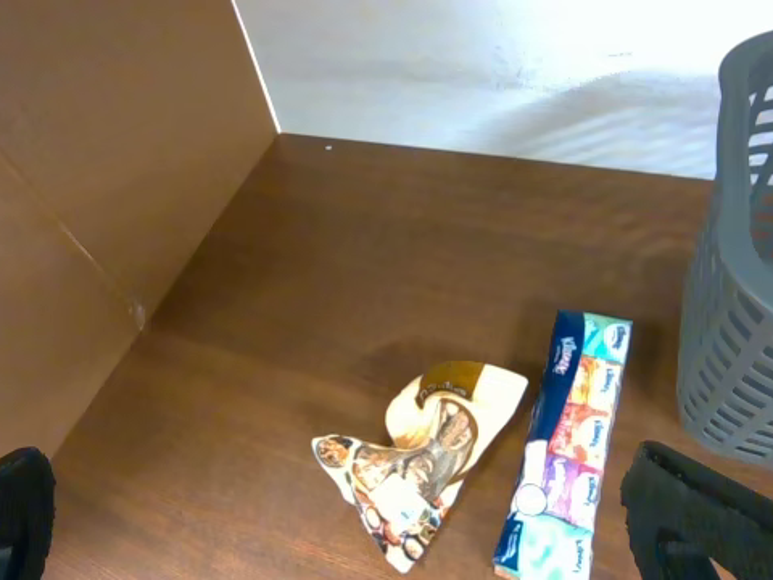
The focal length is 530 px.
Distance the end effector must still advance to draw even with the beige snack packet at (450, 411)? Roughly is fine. approximately 0.35 m
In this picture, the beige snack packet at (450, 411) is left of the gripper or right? right
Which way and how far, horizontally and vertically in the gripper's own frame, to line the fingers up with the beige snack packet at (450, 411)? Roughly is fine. right 0.09 m; down 0.26 m
